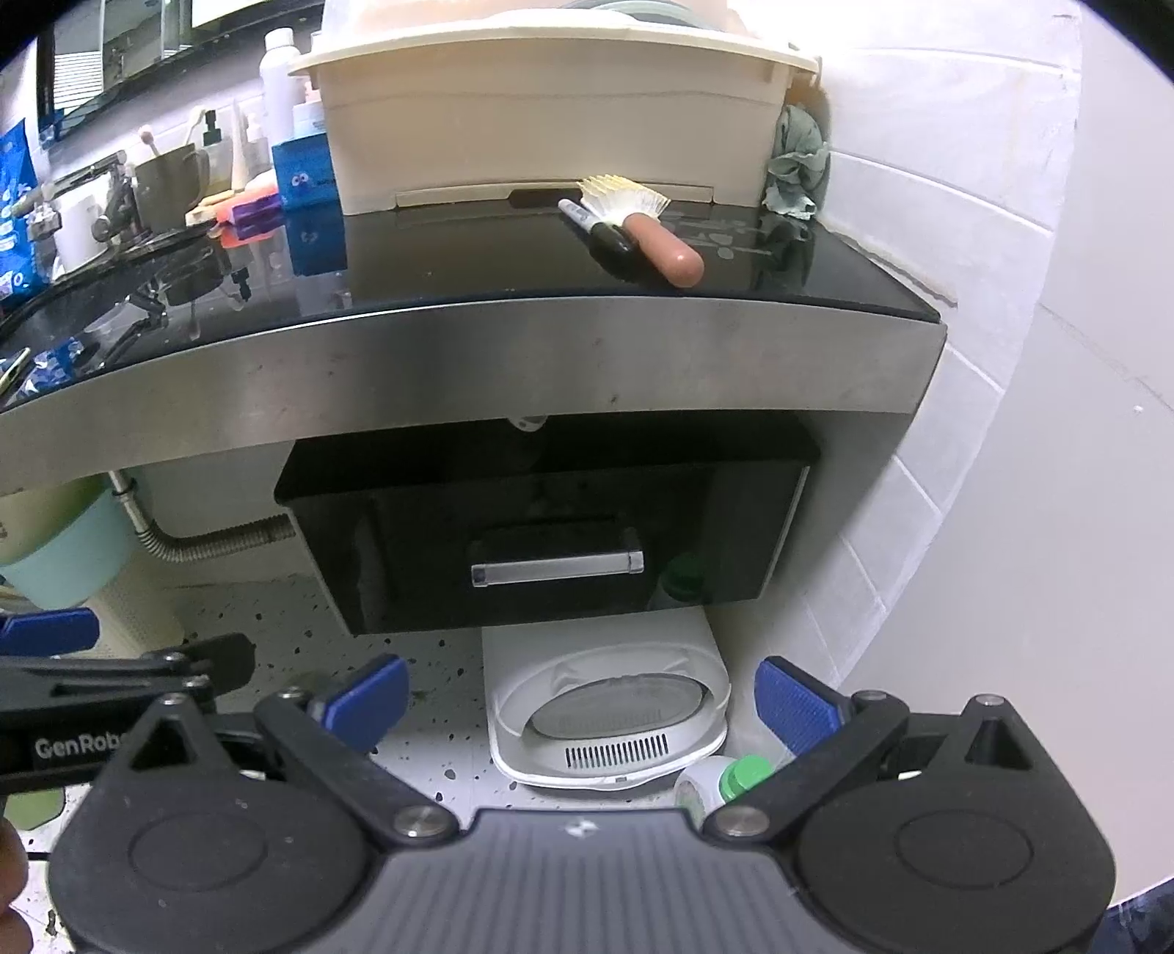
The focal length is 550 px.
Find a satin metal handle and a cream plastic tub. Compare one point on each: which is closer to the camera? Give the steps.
Satin metal handle: at (558, 567), depth ≈ 45.1 cm
Cream plastic tub: at (558, 125), depth ≈ 33.9 cm
Depths: 33.9 < 45.1
Answer: cream plastic tub
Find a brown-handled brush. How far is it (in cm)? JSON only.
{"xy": [646, 227], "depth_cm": 26.4}
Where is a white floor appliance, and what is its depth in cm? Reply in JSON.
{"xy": [610, 720], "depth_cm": 68.7}
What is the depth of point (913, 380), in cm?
30.1
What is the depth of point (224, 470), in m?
0.830
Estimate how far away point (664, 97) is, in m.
0.325
